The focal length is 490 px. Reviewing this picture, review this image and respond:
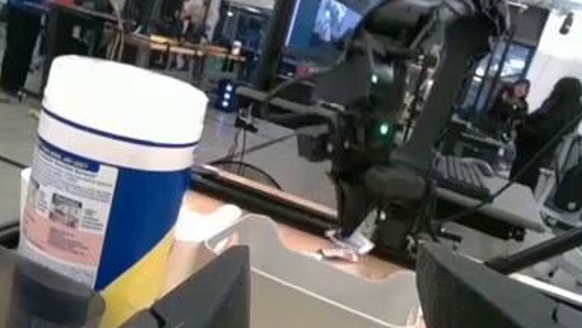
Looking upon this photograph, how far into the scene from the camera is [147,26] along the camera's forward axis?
4122 mm

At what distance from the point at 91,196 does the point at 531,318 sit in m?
0.23

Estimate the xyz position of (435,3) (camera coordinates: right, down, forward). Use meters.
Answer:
(0.166, -0.184, 0.568)

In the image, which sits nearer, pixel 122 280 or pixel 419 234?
pixel 122 280

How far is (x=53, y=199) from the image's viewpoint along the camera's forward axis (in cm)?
25.7

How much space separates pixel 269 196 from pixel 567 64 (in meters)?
4.86

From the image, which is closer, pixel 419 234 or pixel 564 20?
pixel 419 234

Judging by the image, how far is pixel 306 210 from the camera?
2.653ft

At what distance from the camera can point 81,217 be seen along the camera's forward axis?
26.0 cm

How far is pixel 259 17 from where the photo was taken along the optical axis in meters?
4.93

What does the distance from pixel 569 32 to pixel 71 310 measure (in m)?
5.43

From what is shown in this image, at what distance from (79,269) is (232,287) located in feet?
0.71

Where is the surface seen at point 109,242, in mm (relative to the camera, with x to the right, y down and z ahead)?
(-99, 43, 266)

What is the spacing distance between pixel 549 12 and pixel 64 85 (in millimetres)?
5388

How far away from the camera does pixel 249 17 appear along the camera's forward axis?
491.8cm

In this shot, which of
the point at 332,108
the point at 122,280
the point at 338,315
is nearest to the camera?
the point at 122,280

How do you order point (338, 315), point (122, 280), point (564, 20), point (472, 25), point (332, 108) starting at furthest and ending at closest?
point (564, 20) > point (472, 25) > point (332, 108) > point (338, 315) > point (122, 280)

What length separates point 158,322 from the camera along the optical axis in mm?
70

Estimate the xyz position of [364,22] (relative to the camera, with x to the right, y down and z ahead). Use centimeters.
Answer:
(8.0, -15.5, 54.2)

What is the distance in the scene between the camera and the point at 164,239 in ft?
0.93

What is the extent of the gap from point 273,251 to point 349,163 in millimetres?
126

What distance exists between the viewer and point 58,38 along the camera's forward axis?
3847 millimetres
